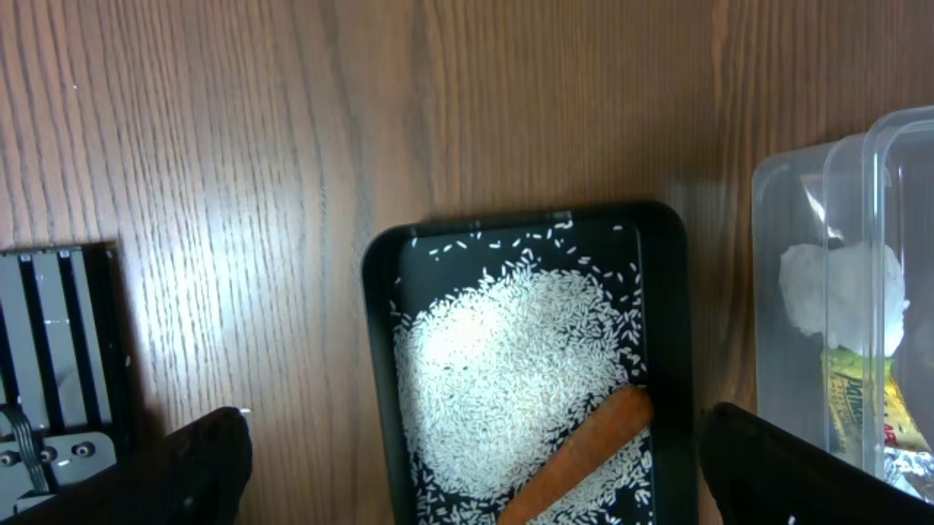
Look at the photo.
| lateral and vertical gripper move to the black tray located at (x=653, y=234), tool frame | 12 centimeters right; 4 centimeters down |
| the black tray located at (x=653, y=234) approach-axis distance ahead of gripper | 21 centimeters |
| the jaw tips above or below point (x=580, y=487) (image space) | above |
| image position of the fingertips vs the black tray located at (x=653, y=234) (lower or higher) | lower |
